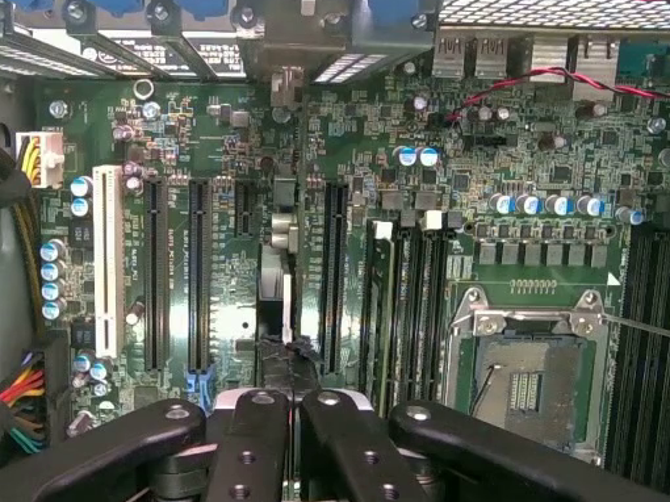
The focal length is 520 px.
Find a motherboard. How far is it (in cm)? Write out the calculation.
Pixel: (436, 239)
Edges: (43, 228), (628, 275)
Size in pixels = sqrt((628 - 43)**2 + (275 - 228)**2) = 587 px
Physical size ~ 27.5 cm
Distance from the camera = focal length * physical size / size in pixels = 520 * 27.5 / 587 = 24.4 cm
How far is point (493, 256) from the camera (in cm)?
23.3
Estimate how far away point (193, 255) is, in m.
0.24
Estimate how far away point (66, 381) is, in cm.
23.6
